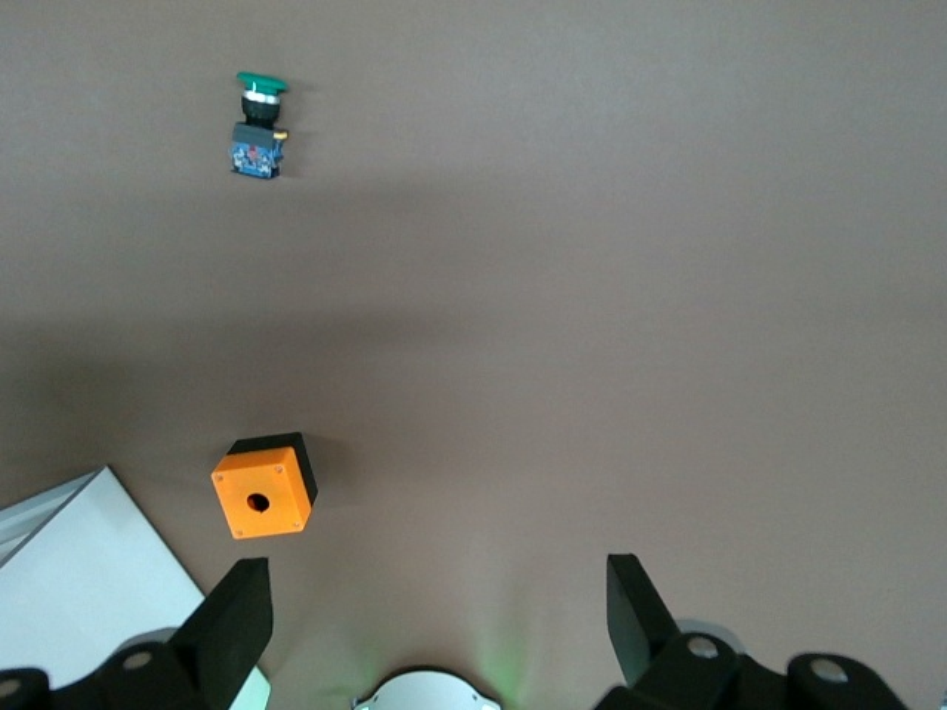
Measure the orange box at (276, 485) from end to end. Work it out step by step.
True size ≈ 9.6 cm
Edge pixels: (216, 493), (315, 480)
Apparent size = √((315 - 216)² + (493 - 480)²) = 100 px
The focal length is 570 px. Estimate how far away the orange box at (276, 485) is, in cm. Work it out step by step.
Distance = focal length · true size / apparent size = 570 · 9.6 / 100 = 54.7 cm
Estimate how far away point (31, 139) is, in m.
0.49
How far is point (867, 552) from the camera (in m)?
0.67
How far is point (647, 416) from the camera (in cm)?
59.6
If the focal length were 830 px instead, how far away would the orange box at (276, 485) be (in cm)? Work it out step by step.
Distance = focal length · true size / apparent size = 830 · 9.6 / 100 = 79.7 cm
